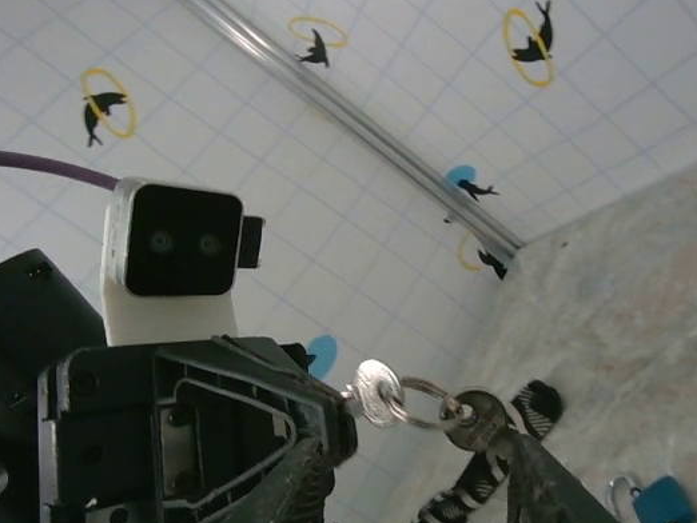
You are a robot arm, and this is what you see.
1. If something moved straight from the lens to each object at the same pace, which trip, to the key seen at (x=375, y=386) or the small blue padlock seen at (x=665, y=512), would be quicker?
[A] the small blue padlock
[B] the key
B
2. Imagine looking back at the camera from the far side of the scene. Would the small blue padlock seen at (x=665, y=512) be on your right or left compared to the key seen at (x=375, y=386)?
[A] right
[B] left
B
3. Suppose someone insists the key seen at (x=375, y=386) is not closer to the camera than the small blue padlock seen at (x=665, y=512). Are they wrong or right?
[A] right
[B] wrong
B
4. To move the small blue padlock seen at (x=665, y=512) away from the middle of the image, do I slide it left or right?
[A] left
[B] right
B
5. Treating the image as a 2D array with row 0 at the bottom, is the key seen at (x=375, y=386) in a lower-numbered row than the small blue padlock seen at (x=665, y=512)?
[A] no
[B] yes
A
